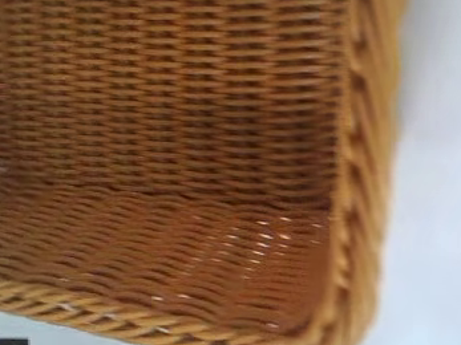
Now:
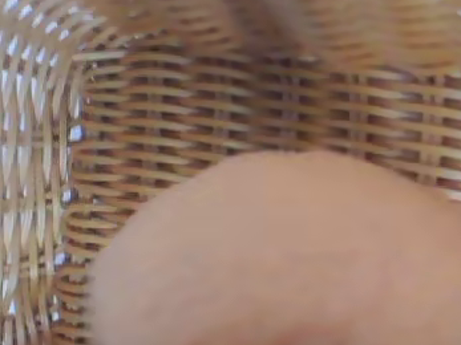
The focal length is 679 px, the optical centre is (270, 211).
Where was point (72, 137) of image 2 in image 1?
out of view
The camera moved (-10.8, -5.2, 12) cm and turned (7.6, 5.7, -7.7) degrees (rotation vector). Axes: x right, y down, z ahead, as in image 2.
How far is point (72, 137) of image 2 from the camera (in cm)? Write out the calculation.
Same point in image 1: out of view, so can't triangulate
Estimated depth ≈ 22.1 cm
